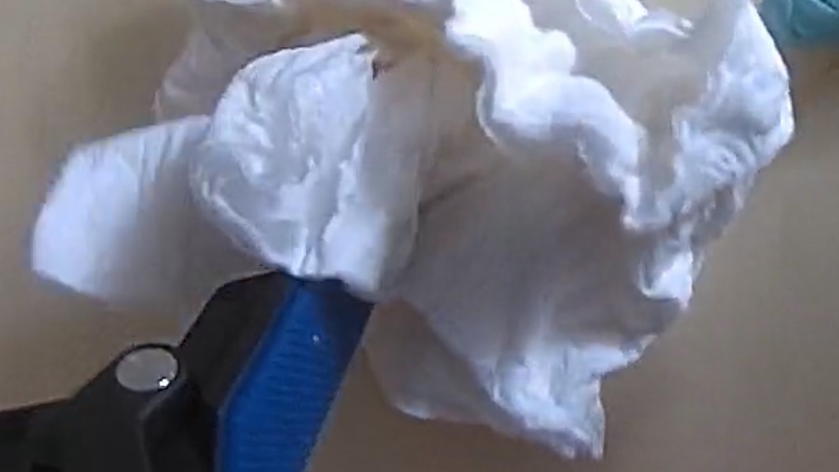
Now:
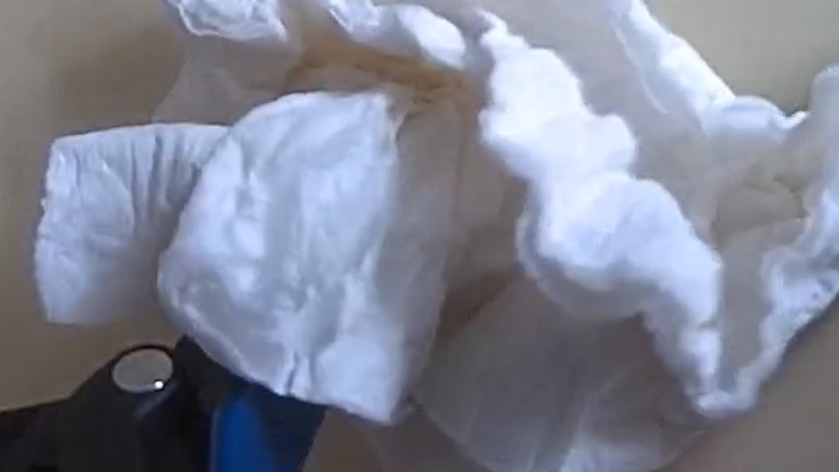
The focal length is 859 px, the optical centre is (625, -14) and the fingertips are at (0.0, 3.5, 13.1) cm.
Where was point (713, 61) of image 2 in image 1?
out of view
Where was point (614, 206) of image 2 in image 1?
[556, 89]
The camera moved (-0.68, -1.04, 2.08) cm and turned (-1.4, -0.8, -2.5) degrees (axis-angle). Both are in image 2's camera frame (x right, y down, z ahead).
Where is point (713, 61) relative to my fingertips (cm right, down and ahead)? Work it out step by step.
Same point in image 1: out of view, so can't triangulate
Depth by eye ~ 12.8 cm
Right of the camera = (x - centre x) * depth / focal length = (713 - 625) * 12.8 / 859 = 1.3 cm
Down from the camera = (y - centre y) * depth / focal length = (61 - (-14)) * 12.8 / 859 = 1.1 cm
Offset = (right, down, depth) - fingertips = (1.3, 1.1, 12.8) - (0.0, 3.5, 13.1) = (1.3, -2.4, -0.3) cm
Between the fingers? no
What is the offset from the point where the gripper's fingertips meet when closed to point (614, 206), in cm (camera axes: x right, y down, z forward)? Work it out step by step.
Same point in image 1: (556, 89)
Lens distortion: small
Corrected for the turn = (556, 89) rotated by (1.4, 0.8, 2.5) degrees = (564, 65)
Parallax in y = 65 - 206 = -141 px
Pixels from centre = 65 - (-14) = 79 px
Depth = (focal length * move down - pixels from centre * move ahead) / parallax = (859 * (-1.04) - 79 * 2.08) / (-141) = (-893.36 - 164.32) / (-141) = -1057.68 / (-141) = 7.5 cm
Right of the camera = (x - centre x) * depth / focal length = (614 - 625) * 7.5 / 859 = -0.1 cm
Down from the camera = (y - centre y) * depth / focal length = (206 - (-14)) * 7.5 / 859 = 1.9 cm
Offset = (right, down, depth) - fingertips = (-0.1, 1.9, 7.5) - (0.0, 3.5, 13.1) = (-0.1, -1.6, -5.6) cm
Between the fingers? no
